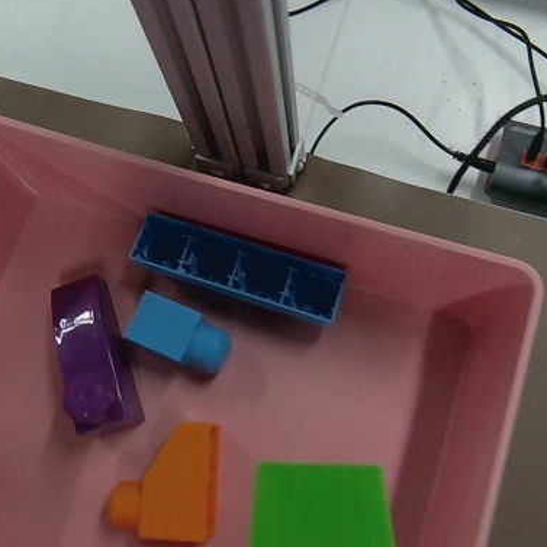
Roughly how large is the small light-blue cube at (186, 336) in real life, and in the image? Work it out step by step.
True size ~ 5.9 cm
Opposite edges: (136, 314), (227, 354)
Apparent size = sqrt((227 - 136)**2 + (354 - 314)**2) = 99 px
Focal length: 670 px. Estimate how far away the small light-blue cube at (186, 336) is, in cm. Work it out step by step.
Distance = focal length * true size / apparent size = 670 * 5.9 / 99 = 39.9 cm
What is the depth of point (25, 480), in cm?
41.2
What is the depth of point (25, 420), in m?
0.422
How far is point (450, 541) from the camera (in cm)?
32.6
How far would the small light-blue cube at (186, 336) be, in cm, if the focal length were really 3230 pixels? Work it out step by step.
Distance = focal length * true size / apparent size = 3230 * 5.9 / 99 = 192.5 cm
